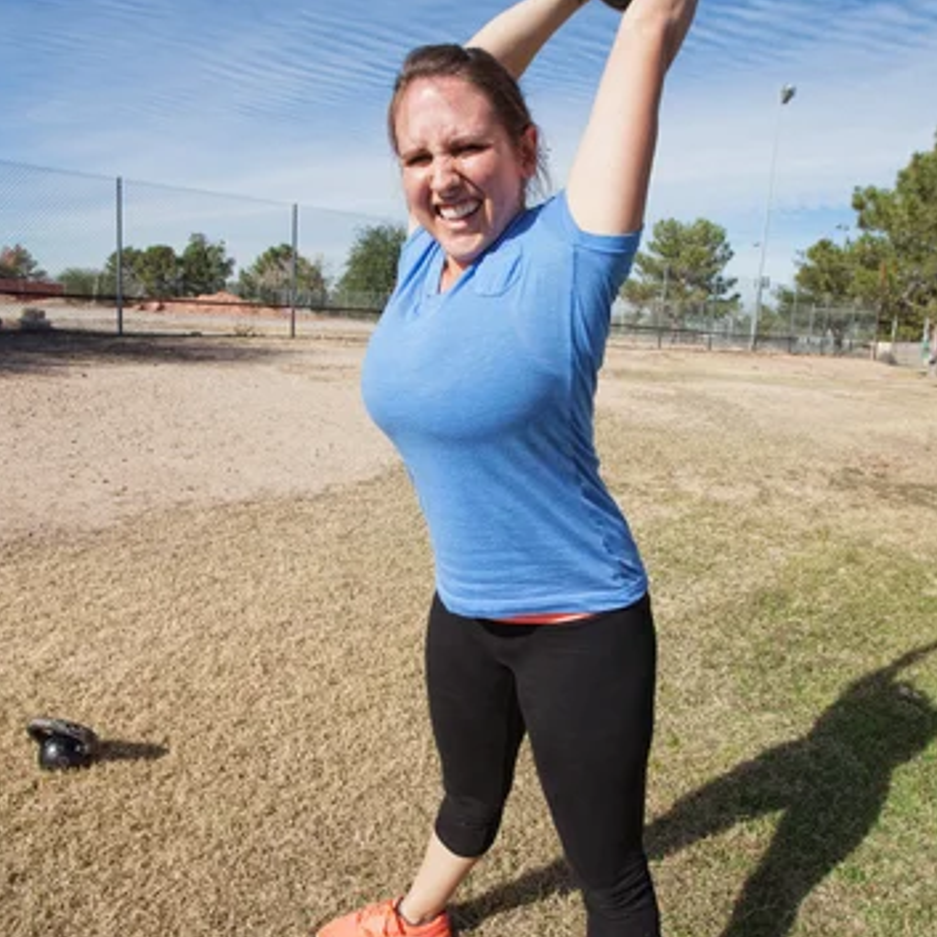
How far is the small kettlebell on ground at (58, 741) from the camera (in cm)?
297.7
